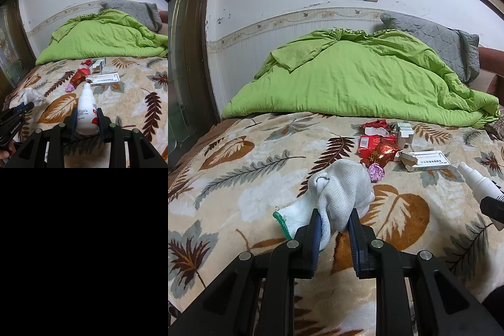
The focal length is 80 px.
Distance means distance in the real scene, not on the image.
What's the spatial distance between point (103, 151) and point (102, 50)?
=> about 0.526m
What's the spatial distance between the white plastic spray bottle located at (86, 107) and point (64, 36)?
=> about 0.681m
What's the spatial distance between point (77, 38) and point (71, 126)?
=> about 0.630m
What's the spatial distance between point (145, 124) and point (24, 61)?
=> about 1.336m
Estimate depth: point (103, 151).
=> about 0.111m
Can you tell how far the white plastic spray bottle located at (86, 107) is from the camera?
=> about 0.107m
